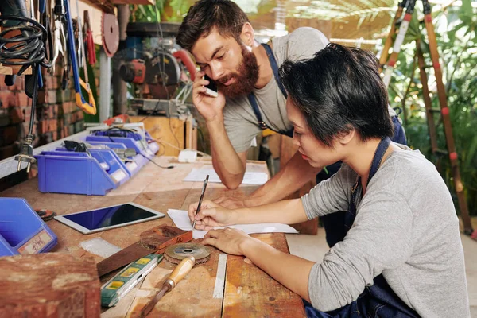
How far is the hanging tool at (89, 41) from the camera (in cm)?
261.7
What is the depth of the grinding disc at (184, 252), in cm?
126.0
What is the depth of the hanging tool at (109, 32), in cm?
324.2
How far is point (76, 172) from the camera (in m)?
1.867
